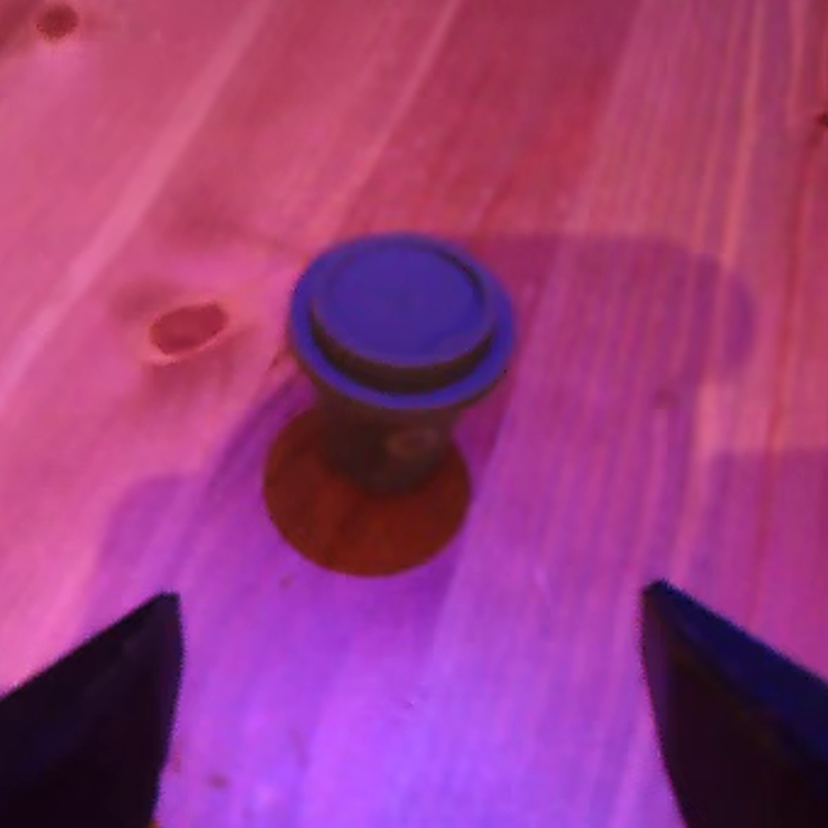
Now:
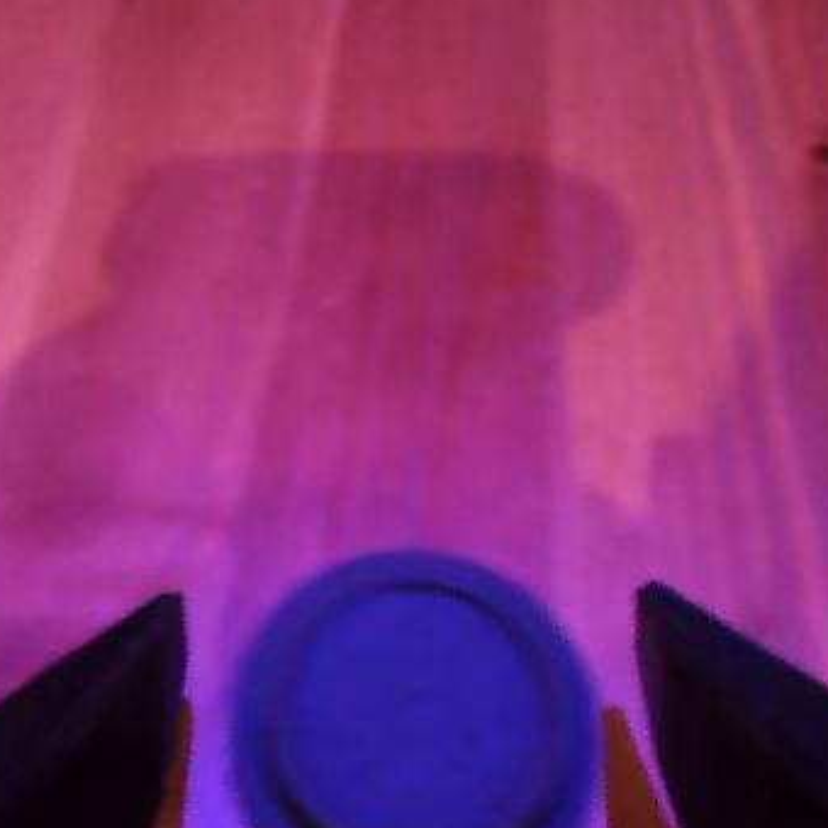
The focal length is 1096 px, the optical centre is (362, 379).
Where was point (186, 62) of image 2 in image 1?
out of view
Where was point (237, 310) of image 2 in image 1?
[353, 133]
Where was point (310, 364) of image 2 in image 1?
[396, 177]
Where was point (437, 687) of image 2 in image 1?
[420, 300]
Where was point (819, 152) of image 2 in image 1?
[823, 119]
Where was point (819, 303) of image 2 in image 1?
[784, 218]
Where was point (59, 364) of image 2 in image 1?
[222, 140]
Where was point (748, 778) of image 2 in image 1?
on the gripper
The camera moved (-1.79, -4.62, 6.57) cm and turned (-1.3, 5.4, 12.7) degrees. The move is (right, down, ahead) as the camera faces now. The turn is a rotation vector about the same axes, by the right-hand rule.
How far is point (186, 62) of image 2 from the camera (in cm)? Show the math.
Same point in image 1: out of view, so can't triangulate
Estimated depth ≈ 22.0 cm
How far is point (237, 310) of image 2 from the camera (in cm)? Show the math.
Same point in image 1: (353, 133)
Lens distortion: small
Without the rotation = (353, 133) rotated by (1.3, -5.4, -12.7) degrees = (192, 125)
Shift in y = 125 − 310 = -185 px
Pixels from centre = 125 − 379 = -254 px
Depth = (focal length × move down − pixels from centre × move ahead) ÷ shift = (1096 × (-4.62) − (-254) × 6.57) ÷ (-185) = (-5063.52 − (-1668.78)) ÷ (-185) = -3394.74 ÷ (-185) = 18.3 cm
